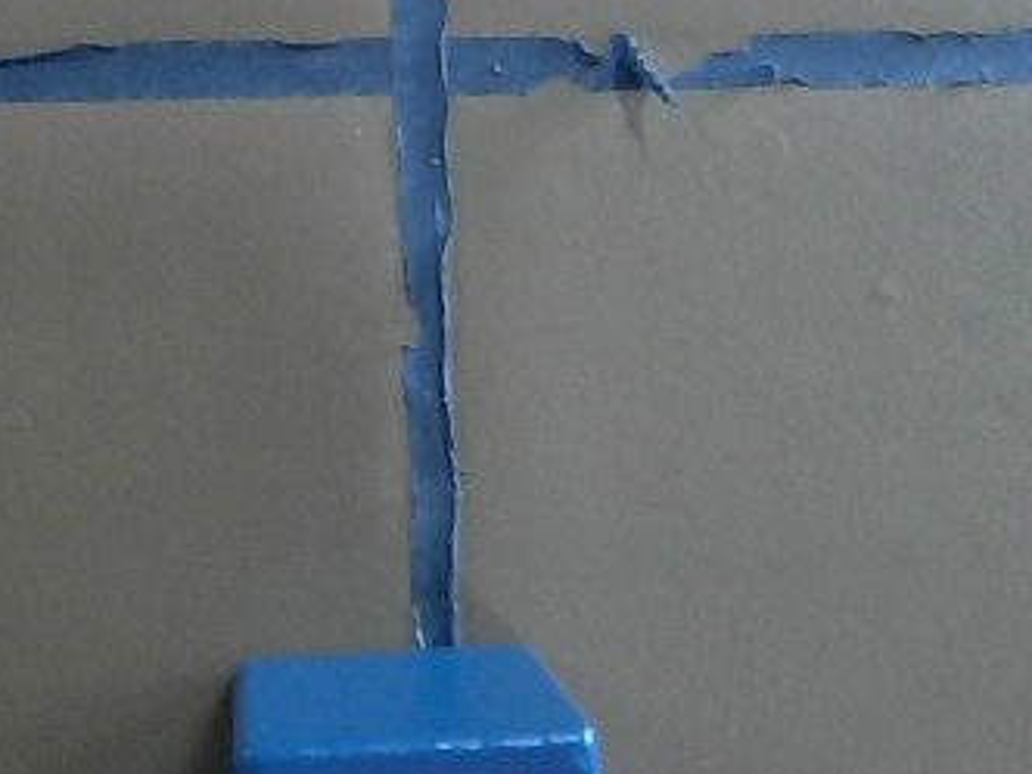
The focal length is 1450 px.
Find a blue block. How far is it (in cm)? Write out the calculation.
Position in the image: (346, 725)
Edges: (238, 734), (582, 712)
Span in the image = √((582 - 238)² + (734 - 712)²) = 345 px
Physical span ≈ 4.9 cm
Distance = focal length · physical span / span in the image = 1450 · 4.9 / 345 = 20.6 cm
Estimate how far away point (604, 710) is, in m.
0.247
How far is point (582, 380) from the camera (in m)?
0.249
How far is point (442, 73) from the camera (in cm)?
25.0
